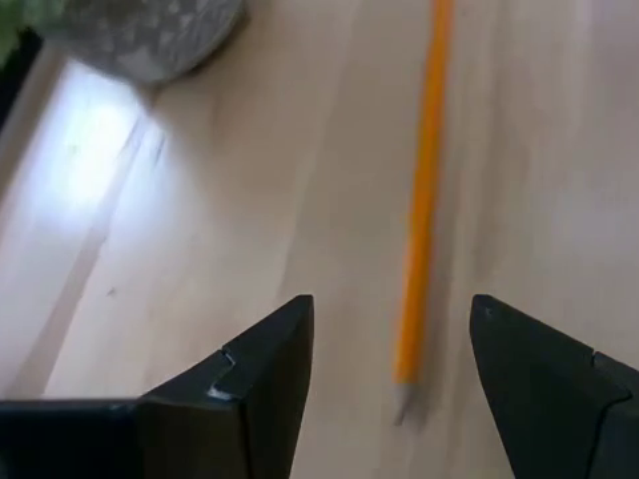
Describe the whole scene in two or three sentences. The camera looks down at a light wooden surface with a long orange pencil lying on it, its tip pointing toward the gap between two black gripper fingers. At the top left are part of a speckled grey container and some green leaves. A bright patch of light reflects off the wood on the left, and the image is somewhat blurry.
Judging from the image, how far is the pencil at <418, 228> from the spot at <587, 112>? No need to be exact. The direct distance between the pencil at <418, 228> and the spot at <587, 112> works out to 7 centimeters.
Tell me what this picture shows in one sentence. An orange pencil lies on a light wooden surface between two black gripper fingers, with part of a grey container and some green leaves at the top left.
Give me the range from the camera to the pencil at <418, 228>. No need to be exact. The pencil at <418, 228> has a depth from the camera of 14 centimeters.
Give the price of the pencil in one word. Unknown
